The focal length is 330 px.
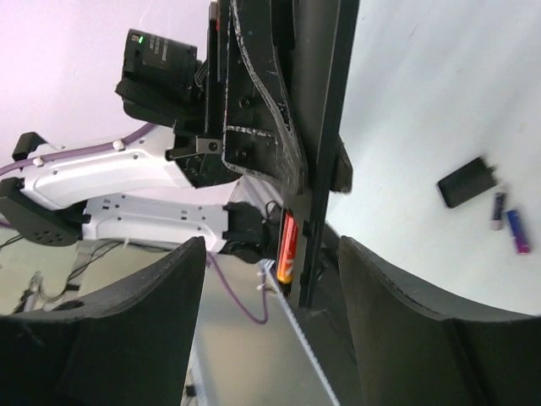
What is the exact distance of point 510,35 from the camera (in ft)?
1.211

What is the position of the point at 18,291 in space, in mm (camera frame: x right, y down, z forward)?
(-569, 192, 726)

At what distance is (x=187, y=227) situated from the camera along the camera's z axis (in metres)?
0.478

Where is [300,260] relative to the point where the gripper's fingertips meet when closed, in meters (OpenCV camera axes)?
(0.015, 0.012, 0.021)

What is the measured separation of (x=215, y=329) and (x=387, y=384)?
763 millimetres

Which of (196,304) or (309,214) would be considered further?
(309,214)

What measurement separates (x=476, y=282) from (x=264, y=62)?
0.317m

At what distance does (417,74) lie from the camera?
0.466m

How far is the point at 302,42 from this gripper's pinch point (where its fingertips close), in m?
0.093

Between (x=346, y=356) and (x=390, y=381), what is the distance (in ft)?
1.331

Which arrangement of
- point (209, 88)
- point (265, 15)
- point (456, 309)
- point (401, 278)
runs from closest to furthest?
point (456, 309) → point (401, 278) → point (265, 15) → point (209, 88)

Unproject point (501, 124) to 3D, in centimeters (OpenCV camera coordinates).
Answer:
(24.7, -8.7, 35.5)

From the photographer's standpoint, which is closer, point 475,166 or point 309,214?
point 309,214

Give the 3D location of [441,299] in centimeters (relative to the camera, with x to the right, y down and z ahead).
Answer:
(4.0, 2.3, 7.9)

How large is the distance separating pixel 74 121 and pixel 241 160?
612 mm

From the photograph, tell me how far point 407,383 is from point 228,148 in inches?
6.29

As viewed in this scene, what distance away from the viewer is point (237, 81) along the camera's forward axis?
194mm

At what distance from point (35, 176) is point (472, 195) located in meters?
0.474

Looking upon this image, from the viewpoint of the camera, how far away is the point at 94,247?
2.573ft

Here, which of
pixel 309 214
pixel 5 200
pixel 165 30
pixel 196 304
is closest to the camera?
pixel 196 304

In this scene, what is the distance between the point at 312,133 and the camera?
0.478 feet

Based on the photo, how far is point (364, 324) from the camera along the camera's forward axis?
10.9cm

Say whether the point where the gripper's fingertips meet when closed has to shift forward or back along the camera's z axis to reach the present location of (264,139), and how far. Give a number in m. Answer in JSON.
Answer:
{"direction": "forward", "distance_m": 0.035}

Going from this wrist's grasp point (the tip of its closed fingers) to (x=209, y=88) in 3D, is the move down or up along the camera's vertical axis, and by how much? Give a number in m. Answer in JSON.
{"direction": "up", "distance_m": 0.090}

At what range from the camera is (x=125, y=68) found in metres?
0.250

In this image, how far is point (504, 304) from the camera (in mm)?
317

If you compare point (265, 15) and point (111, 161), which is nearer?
point (265, 15)
